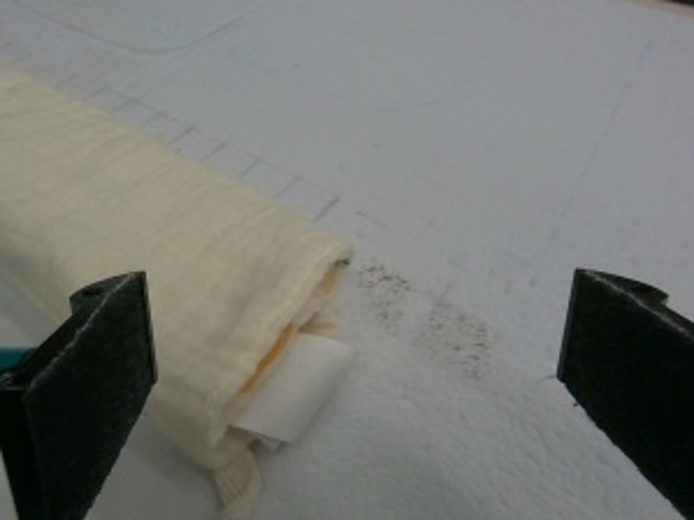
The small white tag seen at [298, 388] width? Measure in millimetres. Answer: roughly 17 millimetres
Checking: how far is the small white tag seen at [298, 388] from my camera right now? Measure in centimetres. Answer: roughly 13.8 centimetres
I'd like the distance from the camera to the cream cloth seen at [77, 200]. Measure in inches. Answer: roughly 6.4 inches
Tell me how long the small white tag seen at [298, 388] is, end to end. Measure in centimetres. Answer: roughly 3.4 centimetres
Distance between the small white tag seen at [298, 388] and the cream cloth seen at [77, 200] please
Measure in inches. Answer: roughly 3.7 inches
